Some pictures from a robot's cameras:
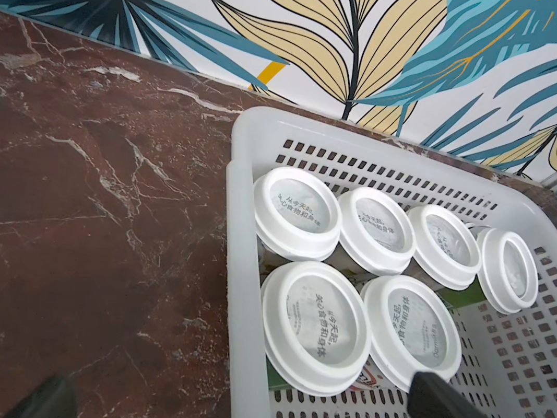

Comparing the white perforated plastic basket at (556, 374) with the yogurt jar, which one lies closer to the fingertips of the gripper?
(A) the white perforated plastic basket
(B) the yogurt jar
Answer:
B
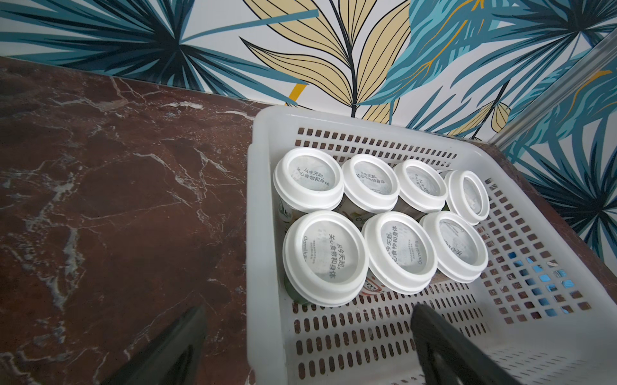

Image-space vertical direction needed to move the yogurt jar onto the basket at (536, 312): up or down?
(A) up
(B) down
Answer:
B
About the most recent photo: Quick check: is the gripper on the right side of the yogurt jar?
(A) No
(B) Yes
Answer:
A
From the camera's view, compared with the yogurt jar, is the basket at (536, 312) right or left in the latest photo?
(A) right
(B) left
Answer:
A
